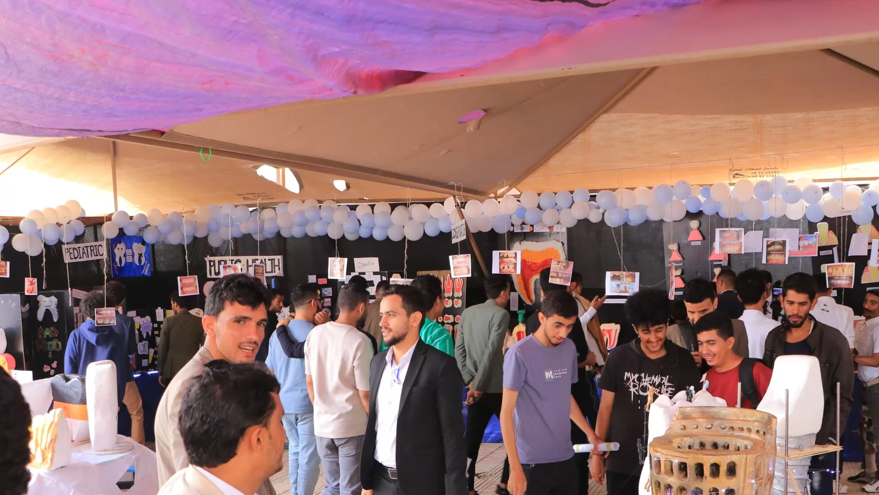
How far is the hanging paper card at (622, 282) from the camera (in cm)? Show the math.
Opposite edges: (605, 283), (639, 283)
True size ~ 28.4 cm
Size in the image = 639 - 605 = 34 px
Focal length ~ 780 px
Distance from the camera = focal length * true size / size in the image = 780 * 28.4 / 34 = 651.5 cm
